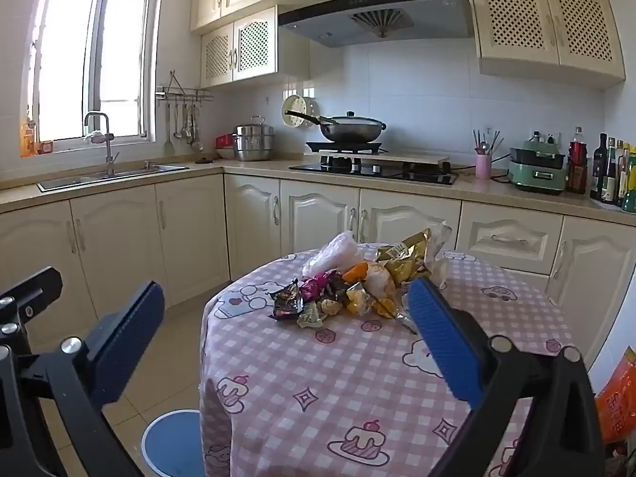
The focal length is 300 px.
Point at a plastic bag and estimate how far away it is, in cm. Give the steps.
Pixel: (343, 252)
Endpoints: (304, 277), (357, 243)
Span in pixels = sqrt((357 - 304)**2 + (277 - 243)**2) = 63 px
Physical span ~ 10.5 cm
Distance from the camera = focal length * physical span / span in pixels = 300 * 10.5 / 63 = 50.0 cm
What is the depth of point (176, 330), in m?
1.355
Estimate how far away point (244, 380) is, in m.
0.271
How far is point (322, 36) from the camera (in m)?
1.518
